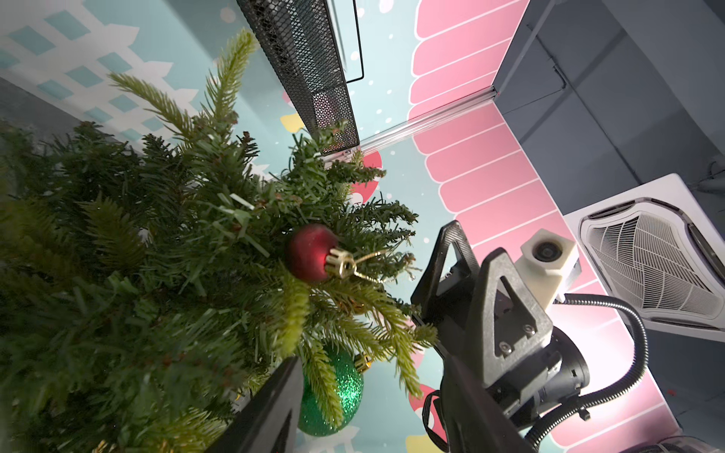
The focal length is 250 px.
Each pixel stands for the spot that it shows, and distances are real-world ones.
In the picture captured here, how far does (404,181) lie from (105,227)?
0.675 meters

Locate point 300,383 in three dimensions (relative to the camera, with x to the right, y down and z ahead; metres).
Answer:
(-0.022, 0.057, 0.094)

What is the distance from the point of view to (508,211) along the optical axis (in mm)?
697

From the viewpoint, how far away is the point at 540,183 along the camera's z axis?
0.695 meters

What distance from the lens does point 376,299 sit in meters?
0.134

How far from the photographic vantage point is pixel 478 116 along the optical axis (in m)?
0.752

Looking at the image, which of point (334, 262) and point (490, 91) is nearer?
point (334, 262)

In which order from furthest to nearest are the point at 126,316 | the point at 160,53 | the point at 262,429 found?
the point at 160,53, the point at 126,316, the point at 262,429

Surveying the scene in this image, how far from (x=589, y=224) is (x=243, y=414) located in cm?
168.4

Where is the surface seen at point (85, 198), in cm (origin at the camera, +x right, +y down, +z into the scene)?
(-18.5, -1.4, 17.1)

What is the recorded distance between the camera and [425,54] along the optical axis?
0.563 meters

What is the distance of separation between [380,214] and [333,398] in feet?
0.362

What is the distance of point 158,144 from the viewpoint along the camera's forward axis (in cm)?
18.6

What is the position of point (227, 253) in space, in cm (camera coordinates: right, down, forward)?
(-7.3, 1.7, 13.9)

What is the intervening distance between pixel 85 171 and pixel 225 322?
0.143 meters

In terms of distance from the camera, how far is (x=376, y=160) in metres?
0.784

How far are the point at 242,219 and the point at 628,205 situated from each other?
1571 millimetres

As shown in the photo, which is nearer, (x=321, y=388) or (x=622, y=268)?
(x=321, y=388)

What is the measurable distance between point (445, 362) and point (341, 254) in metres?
0.068

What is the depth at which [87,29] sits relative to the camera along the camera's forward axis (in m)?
0.354

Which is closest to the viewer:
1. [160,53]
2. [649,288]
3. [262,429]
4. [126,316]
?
[262,429]

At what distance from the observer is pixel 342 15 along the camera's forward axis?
0.423 meters

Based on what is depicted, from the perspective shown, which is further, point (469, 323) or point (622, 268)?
point (622, 268)
